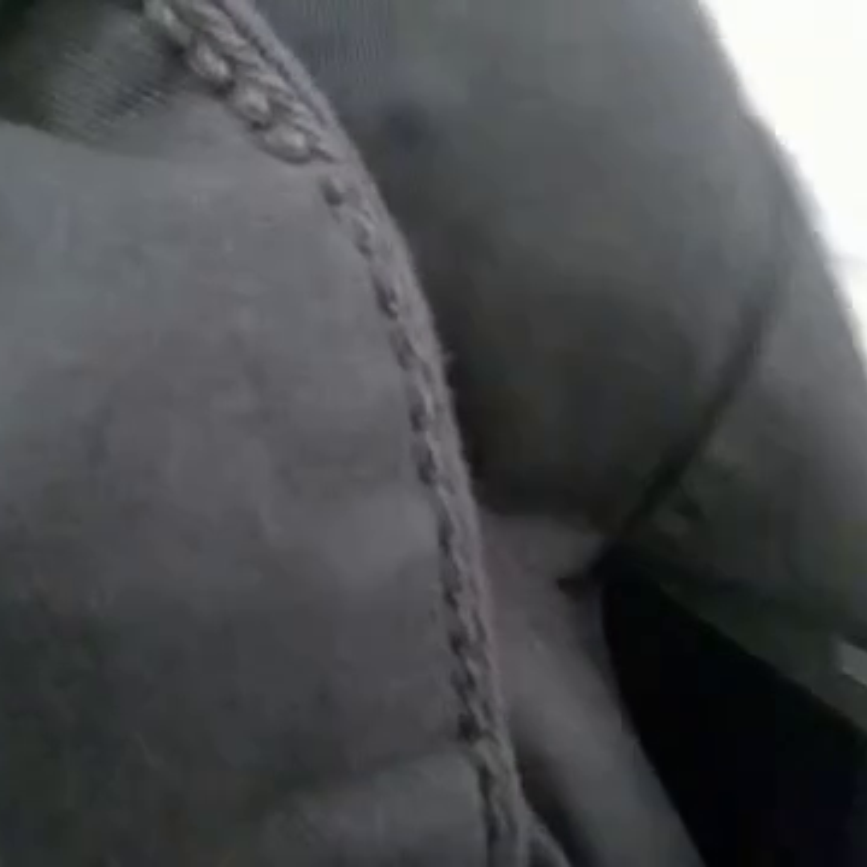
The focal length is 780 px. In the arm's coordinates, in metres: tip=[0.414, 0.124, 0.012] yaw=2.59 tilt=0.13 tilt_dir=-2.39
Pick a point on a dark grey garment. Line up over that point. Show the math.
Dark grey garment: at (59, 598)
Going straight down, the gripper lands at: (427, 569)
Offset right in the image ≈ -0.031 m
Offset up in the image ≈ 0.021 m (measured in the arm's xy plane; from this camera angle, the point appears below the landing spot)
Image right, in the arm's axes = (cos(yaw), sin(yaw)) = (cos(2.59), sin(2.59)) = (-0.852, 0.524)
Image up, in the arm's axes = (-sin(yaw), cos(yaw)) = (-0.524, -0.852)
Move = offset right × image right + offset up × image up = -0.031 × (-0.852, 0.524) + 0.021 × (-0.524, -0.852) = (0.015, -0.034) m
New position = tip + move = (0.414, 0.124) + (0.015, -0.034) = (0.429, 0.090) m
Distance to move = √(0.015² + (-0.034)²) = 0.037 m
Lined up before moving (within 0.02 m)? 0.037 ≥ 0.02, so no
